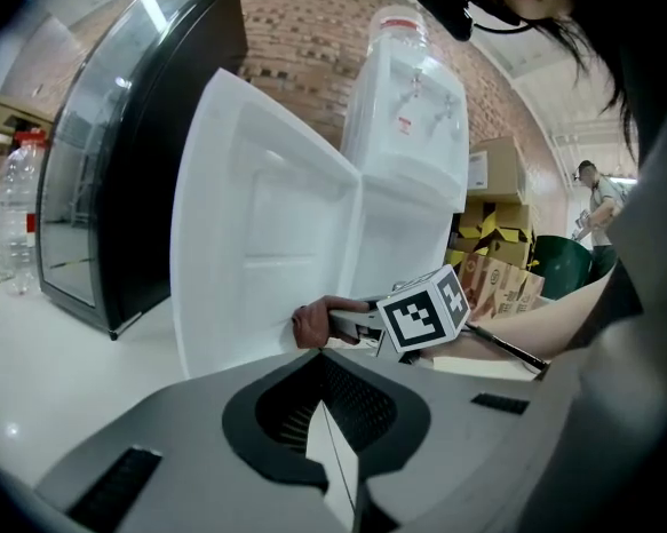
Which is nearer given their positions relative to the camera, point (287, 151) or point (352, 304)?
point (287, 151)

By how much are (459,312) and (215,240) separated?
23.0cm

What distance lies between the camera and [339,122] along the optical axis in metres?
0.590

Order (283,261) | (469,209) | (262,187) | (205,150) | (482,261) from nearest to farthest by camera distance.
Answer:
(205,150), (262,187), (283,261), (482,261), (469,209)

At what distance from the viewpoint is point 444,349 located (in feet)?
0.566

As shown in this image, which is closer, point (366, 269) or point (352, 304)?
point (352, 304)

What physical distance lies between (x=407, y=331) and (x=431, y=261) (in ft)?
1.191

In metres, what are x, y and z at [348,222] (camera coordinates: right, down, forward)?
(0.029, -0.084, 0.321)

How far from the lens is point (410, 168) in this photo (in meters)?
0.305

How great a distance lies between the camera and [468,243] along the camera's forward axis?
0.644 metres

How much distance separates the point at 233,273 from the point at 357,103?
0.557 m

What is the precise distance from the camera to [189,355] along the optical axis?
0.122m

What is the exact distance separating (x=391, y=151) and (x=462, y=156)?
0.253 metres

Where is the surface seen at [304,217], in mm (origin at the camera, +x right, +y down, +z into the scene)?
(-45, -77, 262)

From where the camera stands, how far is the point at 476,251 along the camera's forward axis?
0.583 metres

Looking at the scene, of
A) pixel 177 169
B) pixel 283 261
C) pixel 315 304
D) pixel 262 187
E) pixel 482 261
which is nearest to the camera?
pixel 262 187

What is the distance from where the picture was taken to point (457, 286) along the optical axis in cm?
15.9

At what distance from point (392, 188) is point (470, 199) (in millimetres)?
533

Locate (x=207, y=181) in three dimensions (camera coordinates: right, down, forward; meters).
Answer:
(-0.095, -0.065, 0.105)

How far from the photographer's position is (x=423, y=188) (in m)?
0.337

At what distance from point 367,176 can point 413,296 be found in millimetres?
257

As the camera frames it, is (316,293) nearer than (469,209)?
Yes

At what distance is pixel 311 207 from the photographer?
269 millimetres
